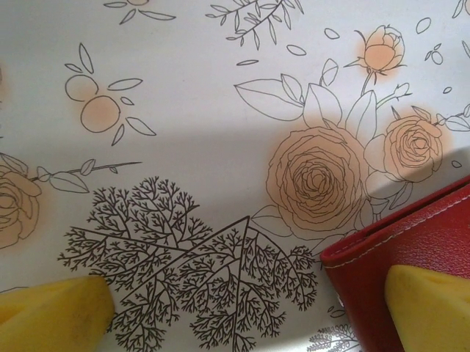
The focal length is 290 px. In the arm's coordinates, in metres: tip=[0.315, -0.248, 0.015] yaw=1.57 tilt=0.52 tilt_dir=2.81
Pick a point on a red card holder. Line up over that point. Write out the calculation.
Red card holder: pixel (427, 235)
Spot straight below the gripper: (240, 276)
Gap right in the image ≈ 0.067 m
Gap up in the image ≈ 0.012 m
Image right, in the arm's axes = (cos(yaw), sin(yaw)) = (cos(1.57), sin(1.57)) = (0.001, 1.000)
Image up, in the arm's axes = (-sin(yaw), cos(yaw)) = (-1.000, 0.001)
Move = gap right · image right + gap up · image up = 0.067 · (0.001, 1.000) + 0.012 · (-1.000, 0.001) = (-0.012, 0.067) m
Goal = tip + move = (0.315, -0.248) + (-0.012, 0.067) = (0.303, -0.181) m
Length of the move = √((-0.012)² + 0.067²) = 0.068 m
Lined up already (within 0.02 m)? 0.068 ≥ 0.02, so no
